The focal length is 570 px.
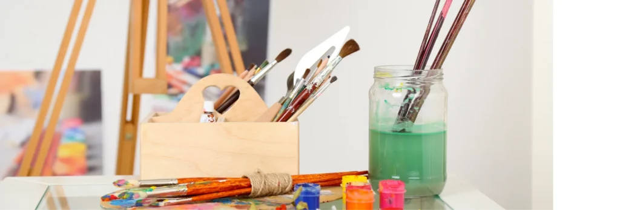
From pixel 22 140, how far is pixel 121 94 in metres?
0.34

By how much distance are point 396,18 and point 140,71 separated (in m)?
0.80

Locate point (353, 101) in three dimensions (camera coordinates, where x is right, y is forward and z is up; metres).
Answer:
(0.14, 1.85, 0.01)

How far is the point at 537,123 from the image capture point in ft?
5.53

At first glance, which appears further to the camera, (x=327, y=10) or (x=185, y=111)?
(x=327, y=10)

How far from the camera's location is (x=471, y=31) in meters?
1.71

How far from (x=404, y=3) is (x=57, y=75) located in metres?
1.02

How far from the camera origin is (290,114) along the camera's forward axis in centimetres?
88

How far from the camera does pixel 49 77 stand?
1771mm

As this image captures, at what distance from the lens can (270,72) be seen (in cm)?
190

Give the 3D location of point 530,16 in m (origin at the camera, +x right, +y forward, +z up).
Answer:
(0.64, 1.65, 0.26)

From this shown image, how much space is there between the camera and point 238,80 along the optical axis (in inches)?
36.8

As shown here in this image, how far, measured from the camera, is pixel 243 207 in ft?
2.48

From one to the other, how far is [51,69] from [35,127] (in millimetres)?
340

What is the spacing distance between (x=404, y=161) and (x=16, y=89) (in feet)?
4.69

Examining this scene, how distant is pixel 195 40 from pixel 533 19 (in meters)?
1.03

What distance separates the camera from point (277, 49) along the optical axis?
1.86 meters

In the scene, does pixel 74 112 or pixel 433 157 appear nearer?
pixel 433 157

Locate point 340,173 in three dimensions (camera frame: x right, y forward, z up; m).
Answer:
(0.05, 0.92, -0.11)

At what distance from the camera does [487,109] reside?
1.74m

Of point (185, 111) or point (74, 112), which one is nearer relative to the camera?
point (185, 111)
